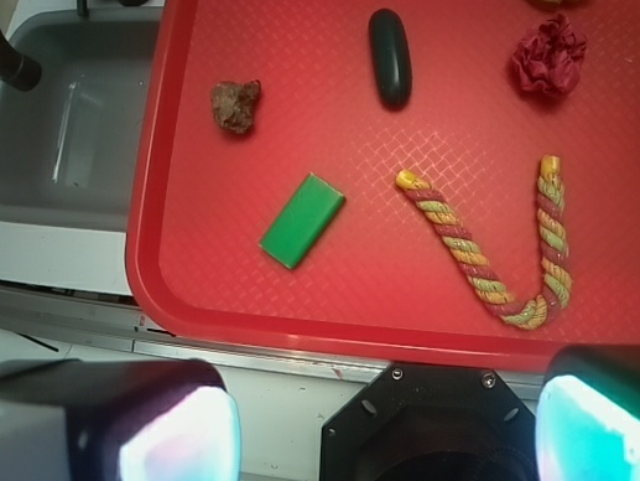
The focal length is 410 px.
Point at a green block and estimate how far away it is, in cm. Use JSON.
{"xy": [316, 201], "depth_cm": 27.6}
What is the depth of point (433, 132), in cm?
29.4
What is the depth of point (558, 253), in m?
0.273
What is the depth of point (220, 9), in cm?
31.1
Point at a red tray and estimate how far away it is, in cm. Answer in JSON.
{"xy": [272, 9], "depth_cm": 30.9}
